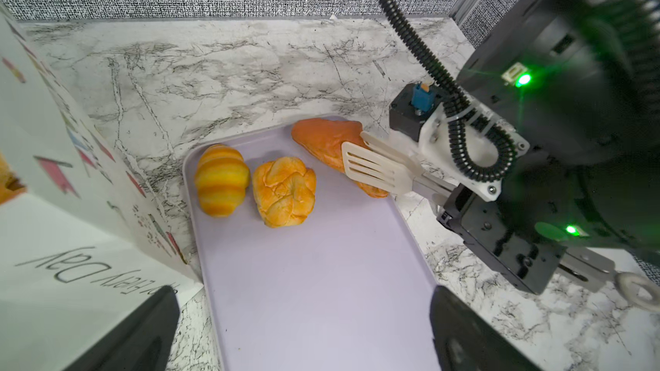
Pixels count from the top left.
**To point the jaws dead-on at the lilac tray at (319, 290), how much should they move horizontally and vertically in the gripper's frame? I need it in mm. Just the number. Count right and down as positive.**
24, 190

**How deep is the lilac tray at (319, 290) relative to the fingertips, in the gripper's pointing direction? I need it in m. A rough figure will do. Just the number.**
0.15

